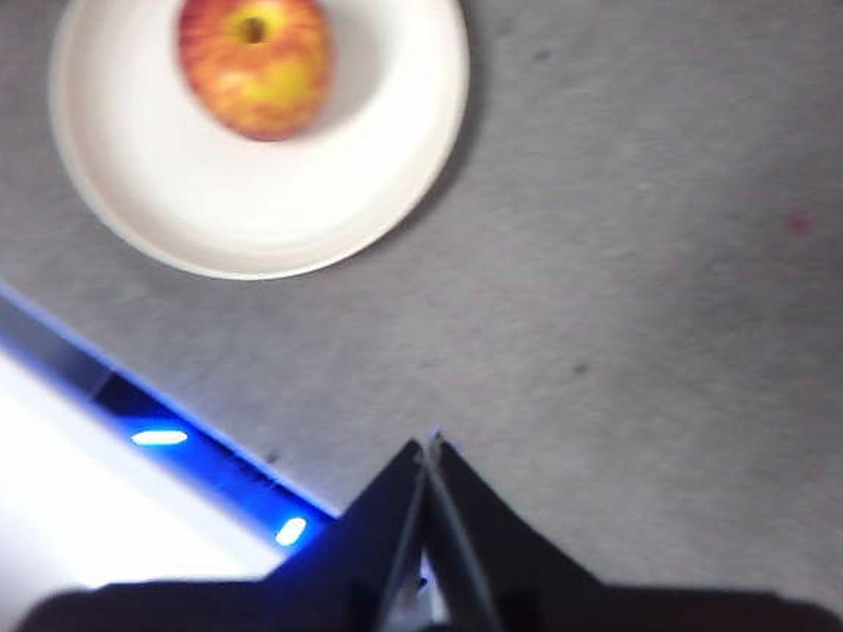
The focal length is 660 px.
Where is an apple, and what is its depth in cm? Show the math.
Position in the image: (254, 37)
Edges: (180, 57), (332, 57)
Apparent size = 332 - 180 = 152 px
Actual size ~ 6.6 cm
Distance = focal length * actual size / apparent size = 660 * 6.6 / 152 = 28.7 cm
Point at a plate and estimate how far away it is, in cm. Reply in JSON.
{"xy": [214, 202], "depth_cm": 34.6}
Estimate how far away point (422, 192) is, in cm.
33.0
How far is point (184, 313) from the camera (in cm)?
34.7
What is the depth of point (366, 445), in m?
0.34
